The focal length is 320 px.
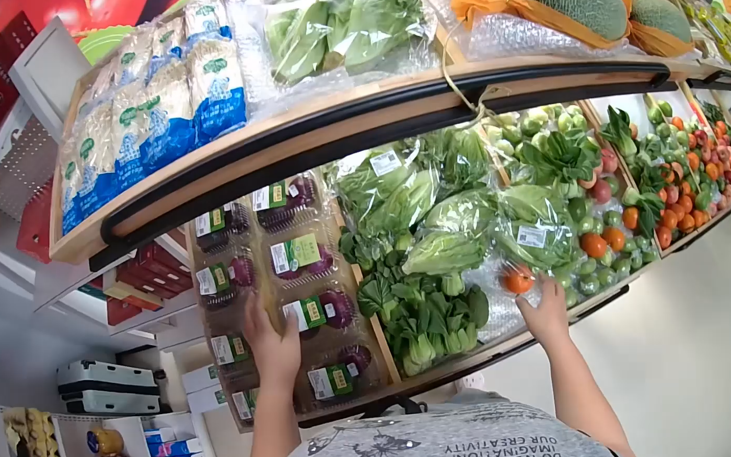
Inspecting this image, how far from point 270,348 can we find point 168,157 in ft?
0.885

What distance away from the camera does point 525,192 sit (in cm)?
60.2

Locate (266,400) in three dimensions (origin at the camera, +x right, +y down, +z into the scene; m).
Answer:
(-0.134, 0.218, 0.362)

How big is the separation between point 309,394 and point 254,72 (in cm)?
58.6

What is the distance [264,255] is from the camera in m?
0.700

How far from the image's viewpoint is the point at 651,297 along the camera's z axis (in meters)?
1.132

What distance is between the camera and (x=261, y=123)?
0.302m

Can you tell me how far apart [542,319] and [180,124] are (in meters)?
0.542

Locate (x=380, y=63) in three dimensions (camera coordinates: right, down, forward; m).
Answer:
(0.013, -0.198, 0.349)

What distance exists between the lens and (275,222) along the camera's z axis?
2.313 feet

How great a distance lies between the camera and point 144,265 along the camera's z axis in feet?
2.492

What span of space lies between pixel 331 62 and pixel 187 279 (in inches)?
33.24

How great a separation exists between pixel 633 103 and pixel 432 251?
2.991ft

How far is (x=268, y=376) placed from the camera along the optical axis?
38.1 cm

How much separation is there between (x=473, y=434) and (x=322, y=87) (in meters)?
0.328

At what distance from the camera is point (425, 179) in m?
0.671

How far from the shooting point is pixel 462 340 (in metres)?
0.595

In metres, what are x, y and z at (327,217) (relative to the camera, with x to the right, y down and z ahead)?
(-0.084, -0.025, 0.705)
